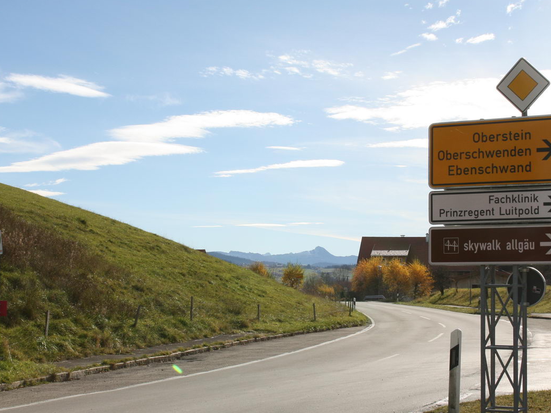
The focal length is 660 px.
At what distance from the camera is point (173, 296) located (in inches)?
1050

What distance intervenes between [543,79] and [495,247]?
2.09m

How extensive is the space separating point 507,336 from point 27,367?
21.1 meters

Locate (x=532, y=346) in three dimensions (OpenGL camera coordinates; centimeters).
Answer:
(861, -470, -2176)

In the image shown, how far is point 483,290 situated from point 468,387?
563 cm

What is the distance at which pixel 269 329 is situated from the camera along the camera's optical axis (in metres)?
26.7

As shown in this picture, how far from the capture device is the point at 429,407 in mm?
10189

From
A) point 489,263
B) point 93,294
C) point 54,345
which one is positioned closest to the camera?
point 489,263

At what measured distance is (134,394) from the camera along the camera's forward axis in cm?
1209

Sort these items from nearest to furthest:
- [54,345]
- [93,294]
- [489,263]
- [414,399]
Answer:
[489,263] < [414,399] < [54,345] < [93,294]

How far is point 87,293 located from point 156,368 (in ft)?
19.4

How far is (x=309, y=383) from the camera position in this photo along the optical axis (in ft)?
43.4

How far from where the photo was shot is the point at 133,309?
22.3m

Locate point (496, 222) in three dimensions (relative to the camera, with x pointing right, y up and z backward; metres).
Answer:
(2.59, -0.19, -7.66)

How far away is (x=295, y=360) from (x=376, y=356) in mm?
2610

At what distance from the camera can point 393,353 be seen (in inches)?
782

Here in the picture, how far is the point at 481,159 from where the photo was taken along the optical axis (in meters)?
7.84

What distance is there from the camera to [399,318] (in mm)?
42859

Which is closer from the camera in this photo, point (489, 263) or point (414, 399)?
point (489, 263)

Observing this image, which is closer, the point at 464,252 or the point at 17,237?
the point at 464,252

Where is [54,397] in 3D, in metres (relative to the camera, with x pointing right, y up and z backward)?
(-4.01, -3.47, -11.87)

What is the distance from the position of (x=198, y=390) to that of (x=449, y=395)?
210 inches
